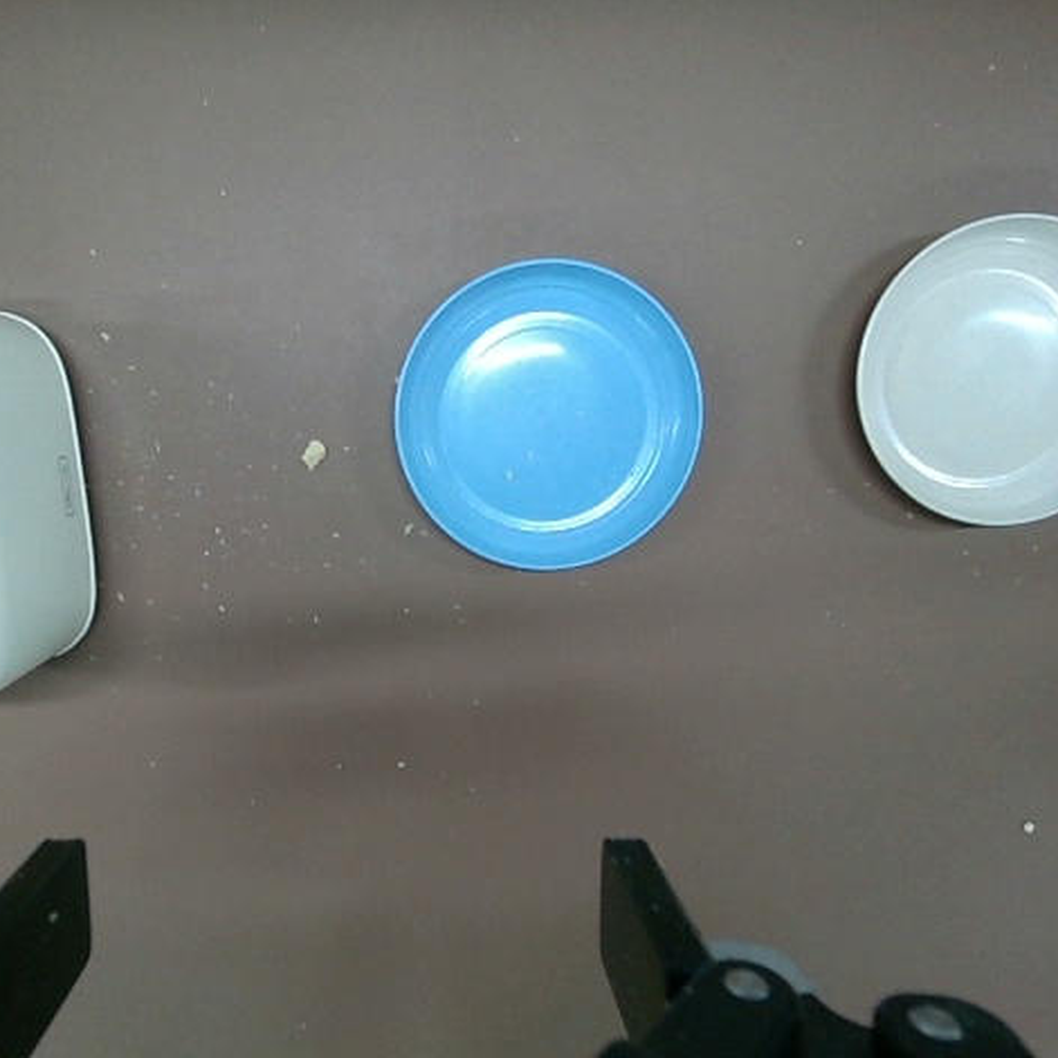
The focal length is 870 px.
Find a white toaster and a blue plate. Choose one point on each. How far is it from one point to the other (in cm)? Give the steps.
White toaster: at (16, 497), depth ≈ 47.8 cm
Blue plate: at (551, 414), depth ≈ 57.7 cm
Offset across the image ≈ 31.6 cm
Depth offset = 57.7 − 47.8 = 9.9 cm
Distance = √(offset across the image² + depth offset²) = √(31.6² + 9.9²) = 33.1 cm
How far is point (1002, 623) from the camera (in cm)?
60.4
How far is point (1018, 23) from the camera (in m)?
0.554
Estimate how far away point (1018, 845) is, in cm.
62.5
